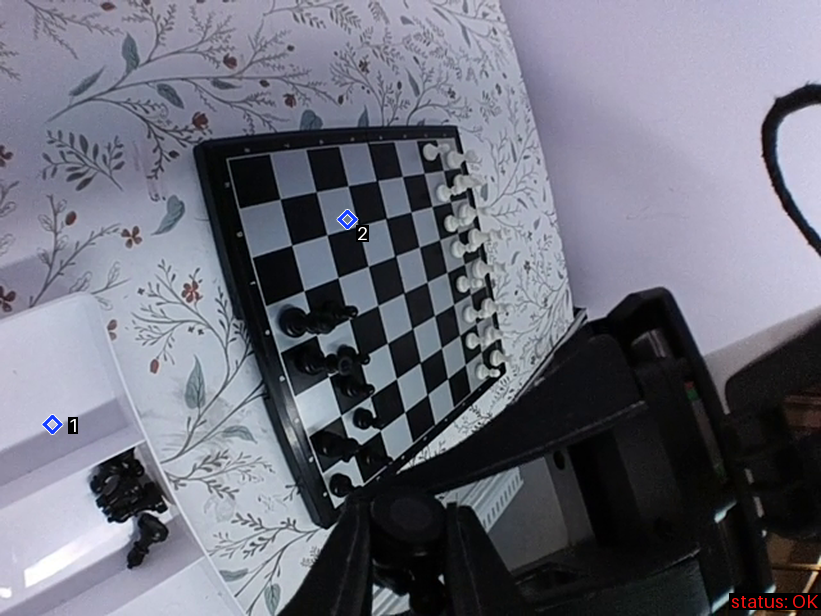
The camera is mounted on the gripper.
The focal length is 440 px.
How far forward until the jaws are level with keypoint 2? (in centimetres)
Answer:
25.0 cm
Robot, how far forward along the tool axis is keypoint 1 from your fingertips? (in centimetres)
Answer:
6.5 cm
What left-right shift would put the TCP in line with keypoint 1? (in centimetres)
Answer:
left 18.8 cm
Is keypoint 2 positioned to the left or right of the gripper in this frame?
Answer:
left
